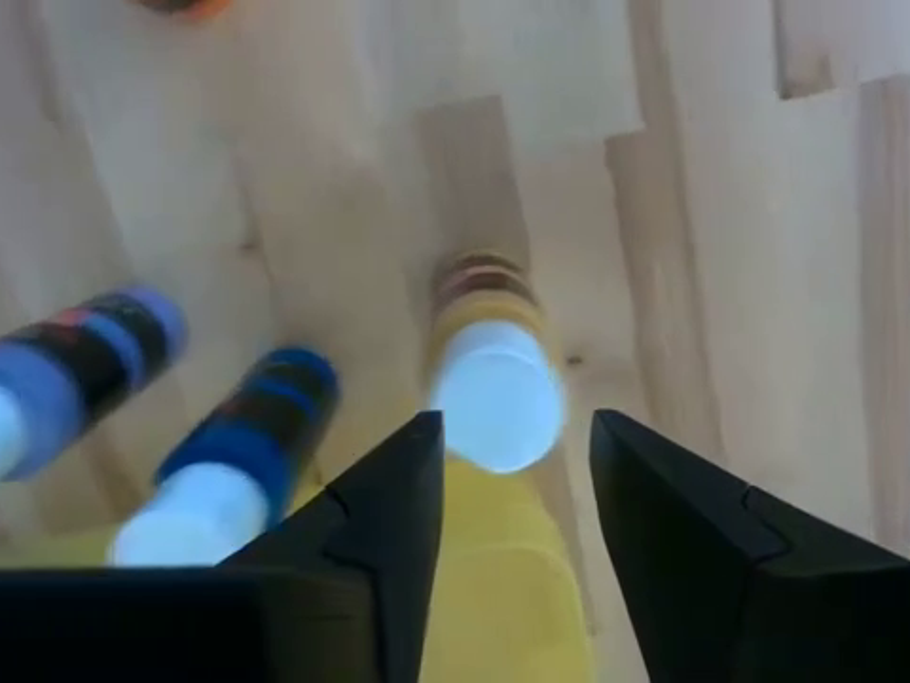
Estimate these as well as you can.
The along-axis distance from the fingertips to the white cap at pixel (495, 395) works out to 0.5 inches.
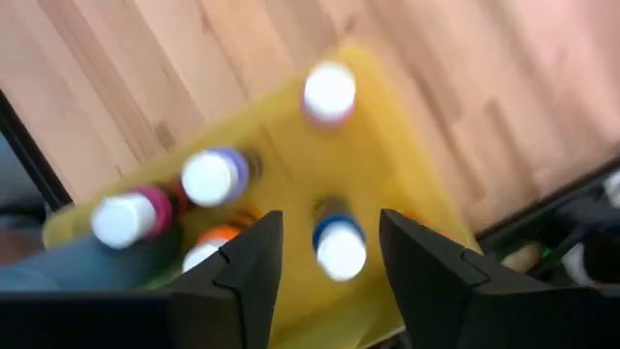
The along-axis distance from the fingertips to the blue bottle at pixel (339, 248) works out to 2.1 inches.
